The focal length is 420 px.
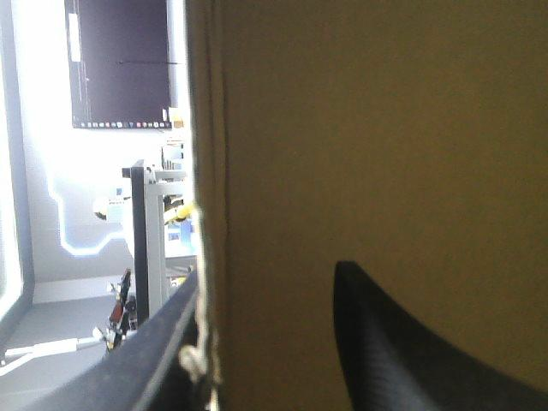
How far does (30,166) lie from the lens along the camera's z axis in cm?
364.7

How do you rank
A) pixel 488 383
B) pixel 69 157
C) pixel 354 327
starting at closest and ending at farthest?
pixel 488 383, pixel 354 327, pixel 69 157

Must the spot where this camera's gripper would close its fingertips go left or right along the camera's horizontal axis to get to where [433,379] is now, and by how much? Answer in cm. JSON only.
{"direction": "right", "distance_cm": 2.3}

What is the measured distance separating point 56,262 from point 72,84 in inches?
61.79

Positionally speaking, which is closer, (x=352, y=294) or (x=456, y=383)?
(x=456, y=383)

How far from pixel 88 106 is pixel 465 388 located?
401.9 cm

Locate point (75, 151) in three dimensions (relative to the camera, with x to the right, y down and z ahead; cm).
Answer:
(-170.0, -29.0, 371.8)

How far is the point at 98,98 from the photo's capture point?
3692 millimetres

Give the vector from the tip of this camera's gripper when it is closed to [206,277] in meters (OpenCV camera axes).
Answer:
(-0.018, -0.008, -0.013)

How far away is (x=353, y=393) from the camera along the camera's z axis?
0.101m

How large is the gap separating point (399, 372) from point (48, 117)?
4.088 meters

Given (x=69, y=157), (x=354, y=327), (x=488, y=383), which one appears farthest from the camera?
(x=69, y=157)

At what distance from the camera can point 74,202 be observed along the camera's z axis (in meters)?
3.773

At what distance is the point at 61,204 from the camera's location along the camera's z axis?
3.744m

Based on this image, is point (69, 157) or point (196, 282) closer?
point (196, 282)

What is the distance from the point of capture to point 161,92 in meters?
3.835

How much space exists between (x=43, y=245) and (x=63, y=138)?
960 mm

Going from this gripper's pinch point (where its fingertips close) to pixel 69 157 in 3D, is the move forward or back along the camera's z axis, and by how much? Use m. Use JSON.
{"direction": "forward", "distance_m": 3.594}

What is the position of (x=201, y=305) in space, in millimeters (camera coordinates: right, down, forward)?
(-16, 27, 96)

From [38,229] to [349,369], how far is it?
417.5 centimetres

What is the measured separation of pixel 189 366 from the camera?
0.279ft

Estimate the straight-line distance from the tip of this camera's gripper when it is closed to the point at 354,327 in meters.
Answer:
0.030

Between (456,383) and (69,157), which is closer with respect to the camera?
(456,383)

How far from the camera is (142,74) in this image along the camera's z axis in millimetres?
3771

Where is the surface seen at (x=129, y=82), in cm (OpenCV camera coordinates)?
(-124.3, -89.7, 374.7)

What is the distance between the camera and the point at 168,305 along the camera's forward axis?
3.70 inches

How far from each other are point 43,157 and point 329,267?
13.254 feet
